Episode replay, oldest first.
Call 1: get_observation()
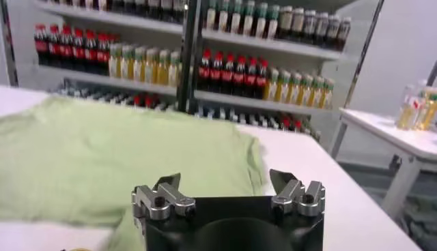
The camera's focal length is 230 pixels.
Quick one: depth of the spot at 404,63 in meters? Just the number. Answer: 1.95
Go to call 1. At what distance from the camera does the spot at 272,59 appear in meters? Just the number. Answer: 1.35
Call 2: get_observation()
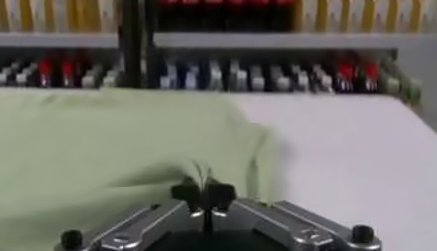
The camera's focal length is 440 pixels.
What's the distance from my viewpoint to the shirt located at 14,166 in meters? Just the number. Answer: 0.46
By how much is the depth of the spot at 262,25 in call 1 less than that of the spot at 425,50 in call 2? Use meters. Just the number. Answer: 0.26
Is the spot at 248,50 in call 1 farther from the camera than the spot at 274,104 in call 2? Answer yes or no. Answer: Yes
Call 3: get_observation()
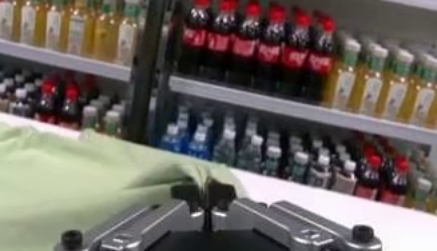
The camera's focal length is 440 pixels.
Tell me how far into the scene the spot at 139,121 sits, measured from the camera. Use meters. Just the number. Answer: 1.19
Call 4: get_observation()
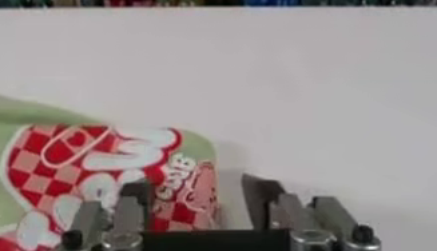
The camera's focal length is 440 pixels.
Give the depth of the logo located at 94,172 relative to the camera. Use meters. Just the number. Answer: 0.23
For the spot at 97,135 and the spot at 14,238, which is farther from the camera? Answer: spot at 97,135
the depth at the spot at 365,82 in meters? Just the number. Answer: 0.34
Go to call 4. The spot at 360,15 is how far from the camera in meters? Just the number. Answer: 0.43
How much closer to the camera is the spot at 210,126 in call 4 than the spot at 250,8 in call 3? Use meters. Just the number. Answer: 0.92
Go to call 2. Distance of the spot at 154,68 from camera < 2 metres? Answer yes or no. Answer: Yes
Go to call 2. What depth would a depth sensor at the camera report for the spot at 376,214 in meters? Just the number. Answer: 0.41
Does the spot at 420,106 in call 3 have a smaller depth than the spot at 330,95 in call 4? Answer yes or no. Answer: No
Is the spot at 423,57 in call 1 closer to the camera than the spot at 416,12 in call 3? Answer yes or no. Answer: No
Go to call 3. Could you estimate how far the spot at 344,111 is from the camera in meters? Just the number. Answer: 1.25
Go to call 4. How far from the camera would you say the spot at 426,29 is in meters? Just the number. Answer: 0.40
